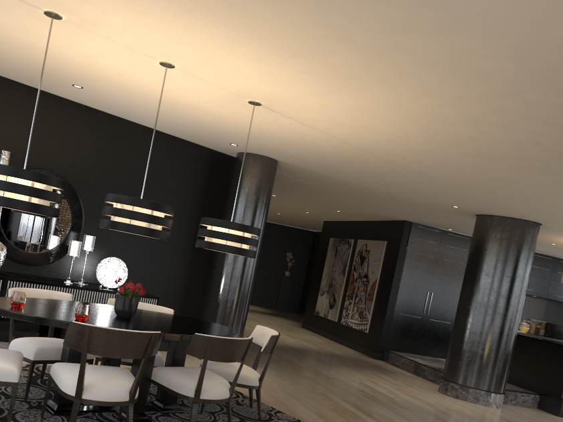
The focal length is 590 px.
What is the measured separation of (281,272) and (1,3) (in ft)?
50.9

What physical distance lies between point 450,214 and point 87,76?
6.20 meters

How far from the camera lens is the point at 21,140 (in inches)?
246

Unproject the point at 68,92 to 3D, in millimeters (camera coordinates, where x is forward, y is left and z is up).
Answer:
(6285, 2231, 1228)

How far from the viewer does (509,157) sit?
5403 millimetres

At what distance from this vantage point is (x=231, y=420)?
16.0 ft

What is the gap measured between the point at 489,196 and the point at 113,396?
5391 millimetres

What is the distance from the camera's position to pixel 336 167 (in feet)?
24.5

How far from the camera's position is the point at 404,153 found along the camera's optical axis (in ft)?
19.8

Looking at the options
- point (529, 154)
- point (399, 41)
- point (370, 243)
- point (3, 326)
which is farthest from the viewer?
point (370, 243)

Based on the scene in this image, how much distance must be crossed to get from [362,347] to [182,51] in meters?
8.73

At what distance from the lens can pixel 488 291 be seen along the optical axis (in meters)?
8.61

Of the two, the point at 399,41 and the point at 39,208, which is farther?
the point at 39,208

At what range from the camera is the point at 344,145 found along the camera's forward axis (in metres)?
6.19

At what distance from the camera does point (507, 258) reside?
8.60m

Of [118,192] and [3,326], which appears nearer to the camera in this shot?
[3,326]

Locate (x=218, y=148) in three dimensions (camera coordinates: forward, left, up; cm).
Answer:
(779, 82, 80)

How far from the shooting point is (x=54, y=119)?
21.3 feet

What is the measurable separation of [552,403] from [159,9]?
27.2 ft

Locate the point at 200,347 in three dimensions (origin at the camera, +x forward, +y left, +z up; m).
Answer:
(4.16, 0.58, -0.98)

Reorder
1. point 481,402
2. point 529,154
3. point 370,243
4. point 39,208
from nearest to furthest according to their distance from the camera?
point 39,208
point 529,154
point 481,402
point 370,243

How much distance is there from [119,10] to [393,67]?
1.72 metres
